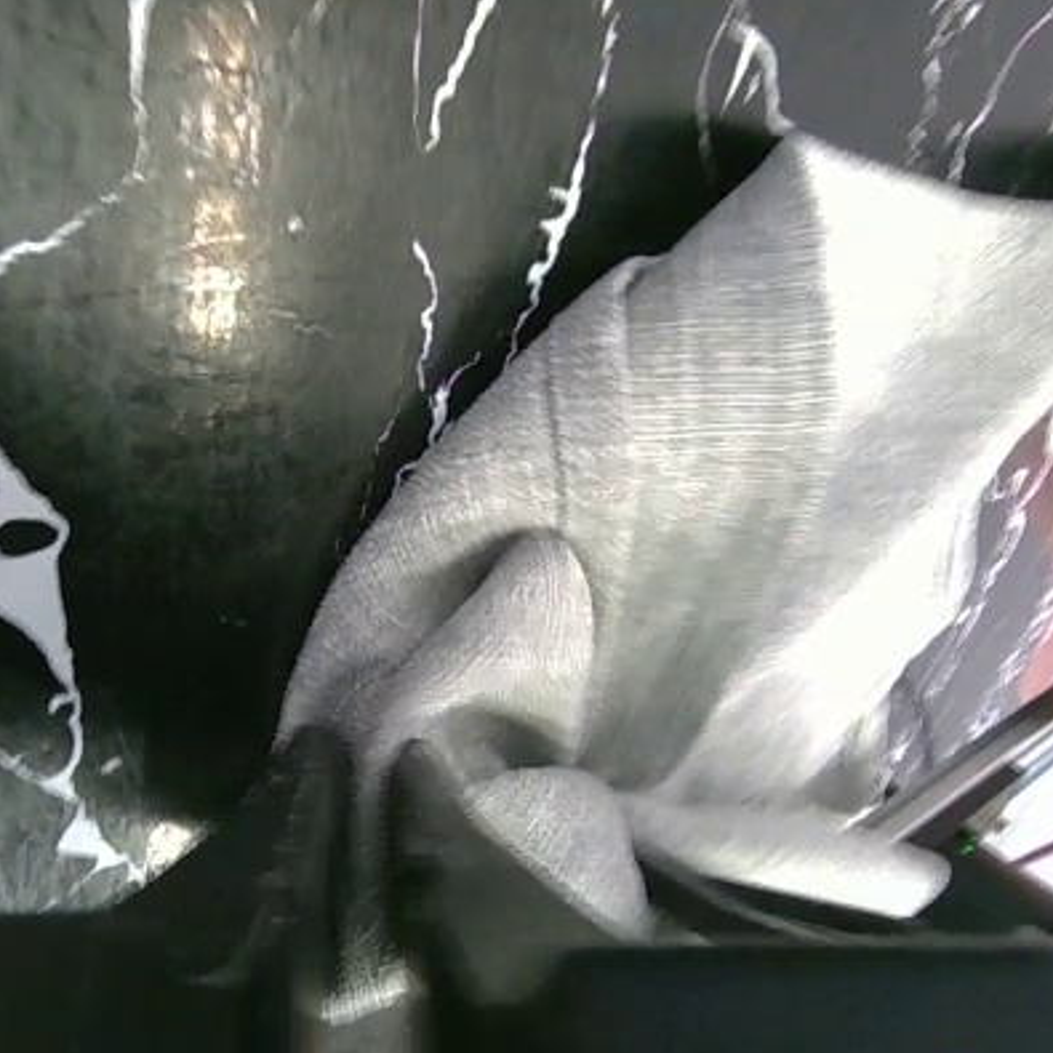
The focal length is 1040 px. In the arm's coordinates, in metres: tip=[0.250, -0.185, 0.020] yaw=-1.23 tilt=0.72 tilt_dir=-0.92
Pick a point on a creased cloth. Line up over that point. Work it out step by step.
Creased cloth: at (649, 593)
Where the gripper would land: (319, 705)
Error right in the picture ≈ 0.062 m
Error up in the picture ≈ 0.000 m
Picture right, in the arm's axes = (cos(yaw), sin(yaw)) = (cos(-1.23), sin(-1.23)) = (0.334, -0.942)
Picture up, in the arm's axes = (-sin(yaw), cos(yaw)) = (0.942, 0.334)
Move = error right × picture right + error up × picture up = 0.062 × (0.334, -0.942) + 0.000 × (0.942, 0.334) = (0.021, -0.058) m
New position = tip + move = (0.250, -0.185) + (0.021, -0.058) = (0.271, -0.243) m
Distance to move = √(0.021² + (-0.058)²) = 0.062 m
Lined up to begin with (within 0.02 m)? 0.062 ≥ 0.02, so no
